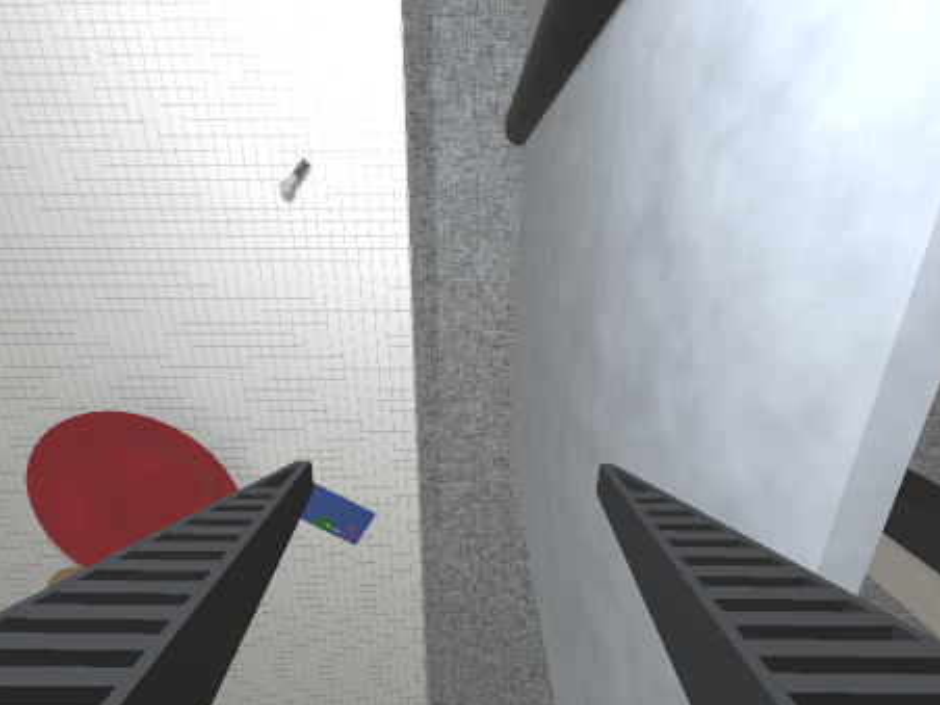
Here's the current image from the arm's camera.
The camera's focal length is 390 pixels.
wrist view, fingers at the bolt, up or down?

Up.

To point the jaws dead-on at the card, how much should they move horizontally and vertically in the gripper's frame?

Left: 14.0 cm / down: 25.5 cm.

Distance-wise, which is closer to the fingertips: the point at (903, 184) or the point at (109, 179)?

The point at (903, 184).

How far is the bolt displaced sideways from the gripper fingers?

Left: 14.2 cm.

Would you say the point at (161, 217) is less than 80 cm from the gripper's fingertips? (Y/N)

Y.

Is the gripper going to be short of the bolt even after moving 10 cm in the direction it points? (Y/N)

Y.

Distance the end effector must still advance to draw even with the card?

28.8 cm.

